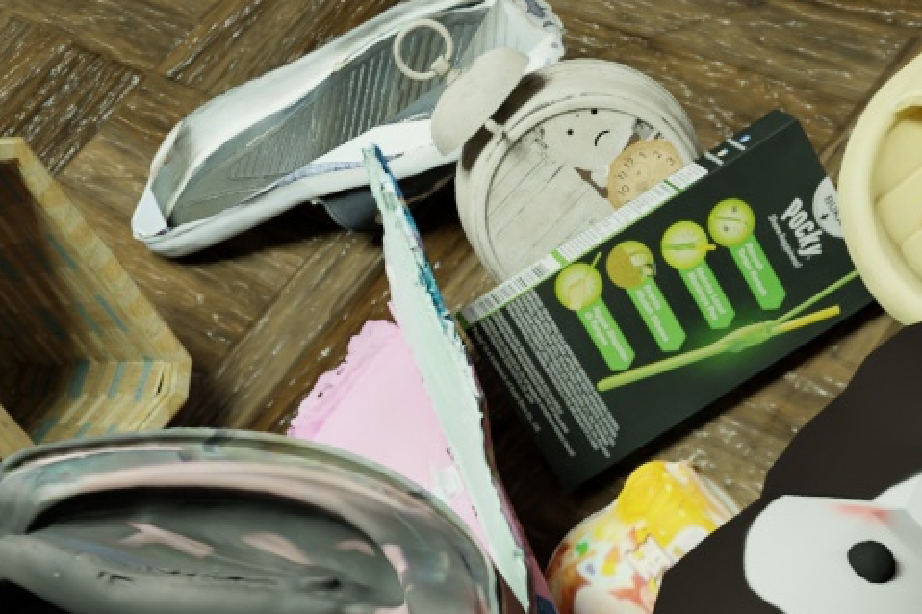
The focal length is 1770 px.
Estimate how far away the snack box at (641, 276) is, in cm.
68.9
